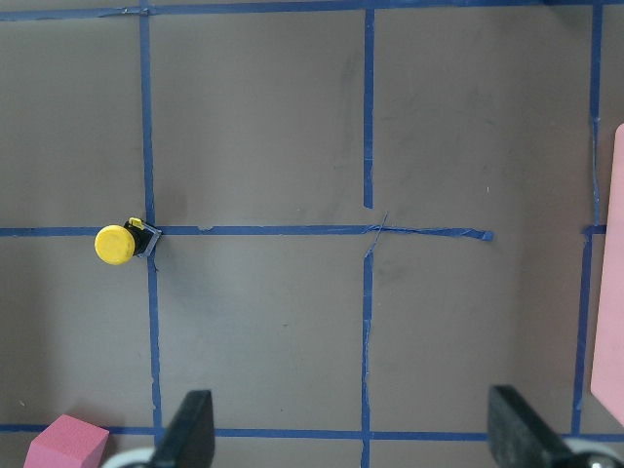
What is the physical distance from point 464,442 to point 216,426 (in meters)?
0.28

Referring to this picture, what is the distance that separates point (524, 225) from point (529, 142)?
0.287 feet

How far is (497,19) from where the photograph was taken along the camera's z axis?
464mm

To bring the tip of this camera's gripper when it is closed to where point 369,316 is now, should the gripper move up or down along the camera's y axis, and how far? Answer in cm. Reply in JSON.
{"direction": "down", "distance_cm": 3.2}

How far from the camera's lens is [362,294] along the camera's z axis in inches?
19.67

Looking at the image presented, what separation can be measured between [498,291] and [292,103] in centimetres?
30.0

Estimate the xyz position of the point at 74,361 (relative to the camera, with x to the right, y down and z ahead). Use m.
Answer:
(-0.277, 0.146, 0.524)

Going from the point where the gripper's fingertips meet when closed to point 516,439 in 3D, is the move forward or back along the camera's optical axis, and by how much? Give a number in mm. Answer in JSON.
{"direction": "back", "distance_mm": 36}

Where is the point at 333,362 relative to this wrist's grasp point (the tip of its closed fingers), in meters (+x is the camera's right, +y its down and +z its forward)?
(0.011, 0.085, 0.348)

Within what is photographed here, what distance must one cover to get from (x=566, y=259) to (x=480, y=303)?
0.337ft

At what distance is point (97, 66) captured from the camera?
0.49 metres

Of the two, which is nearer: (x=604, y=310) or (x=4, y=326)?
(x=604, y=310)

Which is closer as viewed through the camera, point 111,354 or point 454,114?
point 454,114

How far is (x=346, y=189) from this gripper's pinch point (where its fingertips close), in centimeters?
34.7

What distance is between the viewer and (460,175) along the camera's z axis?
0.48 meters

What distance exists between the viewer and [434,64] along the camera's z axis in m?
0.47

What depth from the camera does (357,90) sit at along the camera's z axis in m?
0.48

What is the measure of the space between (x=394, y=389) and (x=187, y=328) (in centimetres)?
24.3

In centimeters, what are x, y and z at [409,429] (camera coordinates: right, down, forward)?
(10.9, 22.0, 51.2)

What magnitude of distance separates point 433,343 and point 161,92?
40.5 cm

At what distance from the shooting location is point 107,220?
0.51 metres

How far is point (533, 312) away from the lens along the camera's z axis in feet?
1.62

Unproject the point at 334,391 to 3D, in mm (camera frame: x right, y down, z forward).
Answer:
(24, 176, 512)

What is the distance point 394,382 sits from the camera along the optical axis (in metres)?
0.51
